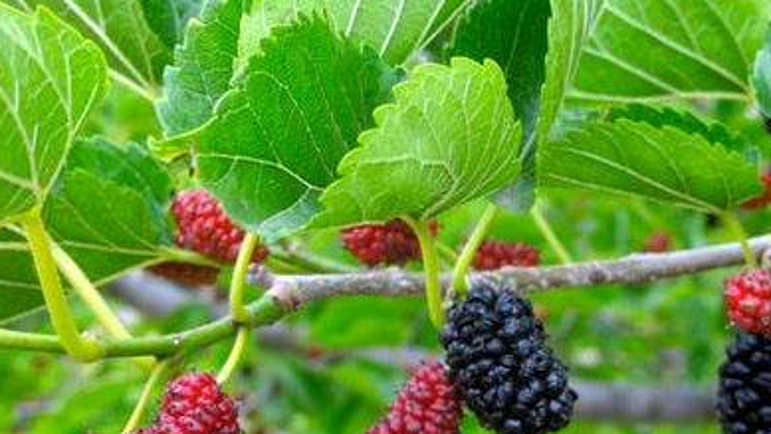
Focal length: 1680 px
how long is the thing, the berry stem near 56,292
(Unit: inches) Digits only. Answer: 1.0
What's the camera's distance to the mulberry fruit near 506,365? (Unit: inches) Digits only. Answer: 10.8
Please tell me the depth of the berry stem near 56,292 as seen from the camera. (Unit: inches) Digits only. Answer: 10.2
